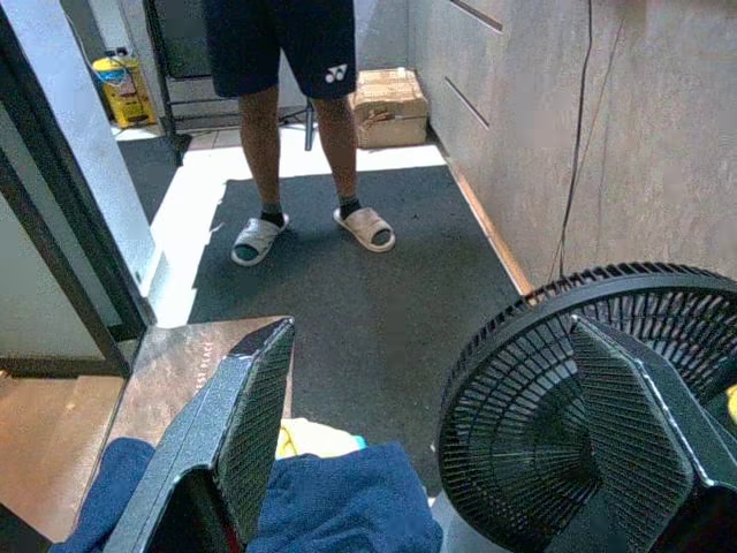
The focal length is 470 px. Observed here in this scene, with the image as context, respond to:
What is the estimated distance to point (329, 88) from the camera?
3.706 ft

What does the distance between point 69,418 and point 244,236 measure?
1.986 ft

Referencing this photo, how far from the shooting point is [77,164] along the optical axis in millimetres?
910

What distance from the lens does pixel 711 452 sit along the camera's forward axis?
0.07 meters

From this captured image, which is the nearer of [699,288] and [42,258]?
[699,288]

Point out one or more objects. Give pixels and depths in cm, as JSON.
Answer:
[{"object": "round black fan grille", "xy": [542, 404], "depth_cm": 39.4}]

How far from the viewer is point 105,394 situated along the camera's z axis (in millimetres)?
1012

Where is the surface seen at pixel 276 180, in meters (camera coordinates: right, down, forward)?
(-0.276, -0.279, 1.344)

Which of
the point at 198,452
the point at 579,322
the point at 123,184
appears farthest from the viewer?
the point at 123,184

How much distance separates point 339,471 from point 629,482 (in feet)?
0.87

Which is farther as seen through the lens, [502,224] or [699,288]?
[502,224]

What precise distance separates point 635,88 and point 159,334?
1.09 metres

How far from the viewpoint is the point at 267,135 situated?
1.24m

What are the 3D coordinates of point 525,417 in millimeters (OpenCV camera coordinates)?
(131, 120, 403)

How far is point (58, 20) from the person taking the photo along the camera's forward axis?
0.90 m

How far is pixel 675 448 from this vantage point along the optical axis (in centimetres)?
7.1

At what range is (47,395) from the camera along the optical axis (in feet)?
3.33

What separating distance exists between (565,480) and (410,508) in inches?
7.40
